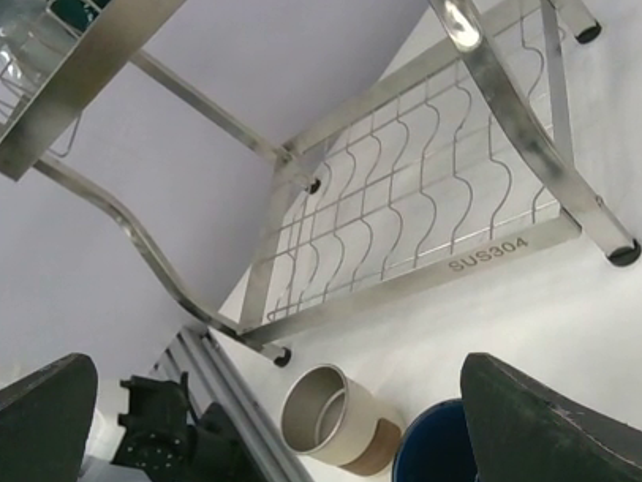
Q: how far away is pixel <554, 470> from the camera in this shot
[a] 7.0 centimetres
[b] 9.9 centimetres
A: b
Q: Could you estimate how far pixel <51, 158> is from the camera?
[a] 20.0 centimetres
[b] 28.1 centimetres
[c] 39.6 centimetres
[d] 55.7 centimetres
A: d
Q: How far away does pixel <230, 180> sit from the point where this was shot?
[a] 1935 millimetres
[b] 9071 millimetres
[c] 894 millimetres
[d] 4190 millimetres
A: c
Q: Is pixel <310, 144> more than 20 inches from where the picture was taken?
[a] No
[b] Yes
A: b
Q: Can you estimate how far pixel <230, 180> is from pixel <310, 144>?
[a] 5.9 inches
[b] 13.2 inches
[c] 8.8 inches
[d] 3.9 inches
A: a
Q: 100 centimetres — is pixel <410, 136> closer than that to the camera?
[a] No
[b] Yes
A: b
